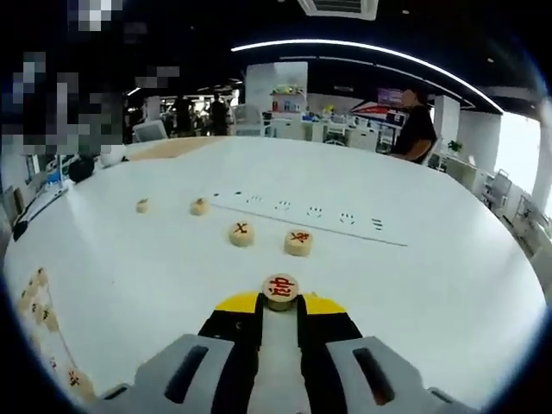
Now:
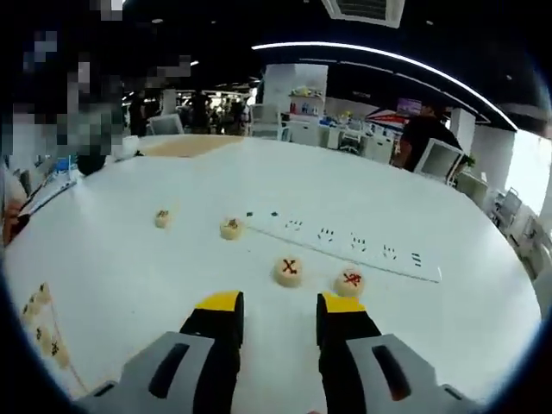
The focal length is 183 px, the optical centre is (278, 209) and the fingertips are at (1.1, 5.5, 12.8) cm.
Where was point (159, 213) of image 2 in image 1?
[140, 201]
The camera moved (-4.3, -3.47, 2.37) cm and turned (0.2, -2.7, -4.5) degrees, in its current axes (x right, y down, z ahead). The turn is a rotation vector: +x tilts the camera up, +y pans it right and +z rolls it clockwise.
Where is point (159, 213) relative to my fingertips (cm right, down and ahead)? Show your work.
In image 1: (140, 201)
Lens distortion: too large to triangulate
Depth ~ 21.5 cm
Right of the camera ~ -16.5 cm
Down from the camera ~ 0.6 cm
Offset = (right, down, depth) - fingertips = (-16.5, 0.6, 21.5) - (1.1, 5.5, 12.8) = (-17.6, -4.9, 8.7) cm
Would the fingertips close on that exact spot? no
